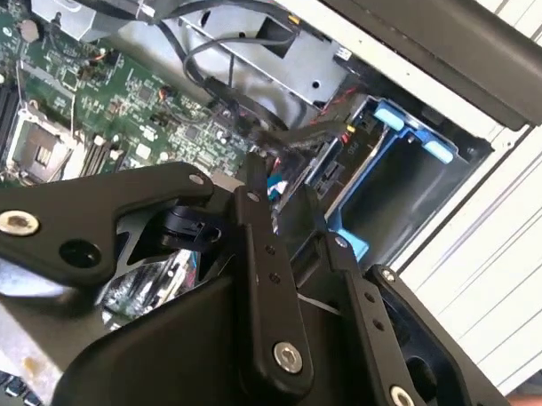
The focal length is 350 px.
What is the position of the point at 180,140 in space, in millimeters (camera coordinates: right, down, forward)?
(-91, -63, 354)

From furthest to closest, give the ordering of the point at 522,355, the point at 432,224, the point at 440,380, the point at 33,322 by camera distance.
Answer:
the point at 522,355, the point at 432,224, the point at 440,380, the point at 33,322

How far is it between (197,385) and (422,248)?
0.568ft

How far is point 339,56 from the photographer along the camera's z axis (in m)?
0.202

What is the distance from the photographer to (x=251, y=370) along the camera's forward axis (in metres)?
0.062

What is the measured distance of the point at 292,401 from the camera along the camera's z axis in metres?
0.061

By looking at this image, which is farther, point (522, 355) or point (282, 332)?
point (522, 355)

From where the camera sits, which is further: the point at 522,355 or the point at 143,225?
the point at 522,355

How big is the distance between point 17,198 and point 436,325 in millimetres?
111

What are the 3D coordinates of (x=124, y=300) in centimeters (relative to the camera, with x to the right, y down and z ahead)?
(-18.0, 12.0, 43.0)

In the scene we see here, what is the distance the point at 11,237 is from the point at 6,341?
0.020 meters

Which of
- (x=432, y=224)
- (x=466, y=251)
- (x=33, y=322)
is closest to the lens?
(x=33, y=322)

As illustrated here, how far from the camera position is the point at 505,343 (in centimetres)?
39.7

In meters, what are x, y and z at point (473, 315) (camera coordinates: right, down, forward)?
(0.224, 0.125, 0.390)

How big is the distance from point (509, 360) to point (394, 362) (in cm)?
43.6

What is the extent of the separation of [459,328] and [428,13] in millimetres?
358

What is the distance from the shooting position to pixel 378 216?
0.906 ft

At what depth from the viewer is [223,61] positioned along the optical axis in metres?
0.334

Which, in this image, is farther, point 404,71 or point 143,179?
point 404,71

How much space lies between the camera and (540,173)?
32.9 cm

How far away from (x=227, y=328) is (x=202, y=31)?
8.99 inches

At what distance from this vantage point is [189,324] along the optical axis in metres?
0.071

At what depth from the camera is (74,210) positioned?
0.247ft
